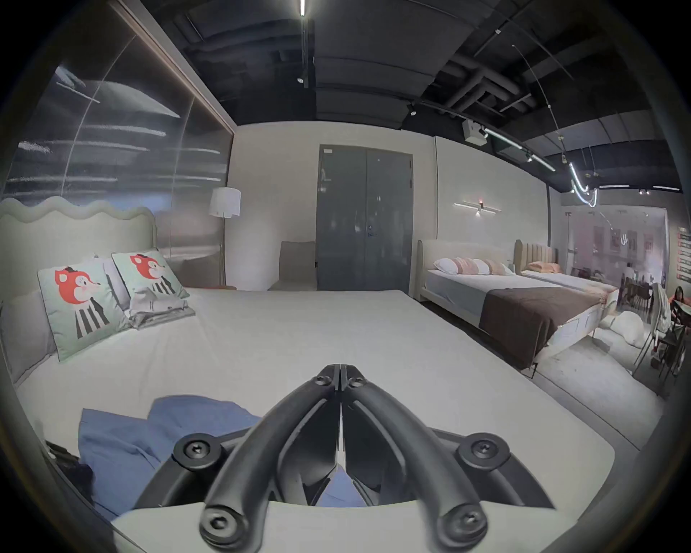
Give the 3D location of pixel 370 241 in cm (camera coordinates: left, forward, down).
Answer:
(-35.9, 293.8, -53.4)

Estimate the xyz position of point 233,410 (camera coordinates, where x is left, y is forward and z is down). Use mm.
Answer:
(227, 316, 267)

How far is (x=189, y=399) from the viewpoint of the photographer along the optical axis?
30.7 centimetres

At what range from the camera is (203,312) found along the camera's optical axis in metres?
0.829

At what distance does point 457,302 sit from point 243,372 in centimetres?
214.7

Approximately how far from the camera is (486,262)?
8.716 feet

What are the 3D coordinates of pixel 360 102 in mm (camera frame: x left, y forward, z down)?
(-195, 2090, -2348)

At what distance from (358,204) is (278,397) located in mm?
2799

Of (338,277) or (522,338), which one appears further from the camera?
(338,277)

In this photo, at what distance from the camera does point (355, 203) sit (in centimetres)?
282.0

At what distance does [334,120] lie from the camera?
2.520 m

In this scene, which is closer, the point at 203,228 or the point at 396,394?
the point at 396,394

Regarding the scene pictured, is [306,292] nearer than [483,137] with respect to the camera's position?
Yes

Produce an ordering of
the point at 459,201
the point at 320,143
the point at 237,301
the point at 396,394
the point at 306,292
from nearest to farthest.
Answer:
the point at 396,394
the point at 237,301
the point at 306,292
the point at 320,143
the point at 459,201

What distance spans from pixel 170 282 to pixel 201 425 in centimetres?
104.8

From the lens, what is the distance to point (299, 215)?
2.754 metres

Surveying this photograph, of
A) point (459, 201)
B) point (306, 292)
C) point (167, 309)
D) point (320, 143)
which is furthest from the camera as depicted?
point (459, 201)

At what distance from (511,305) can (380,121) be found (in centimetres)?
299.1

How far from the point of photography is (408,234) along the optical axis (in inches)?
117.42

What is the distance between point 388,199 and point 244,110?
283.2cm

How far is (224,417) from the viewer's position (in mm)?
290

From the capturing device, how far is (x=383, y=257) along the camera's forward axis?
300.6 cm

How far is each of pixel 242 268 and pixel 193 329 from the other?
2.317 m
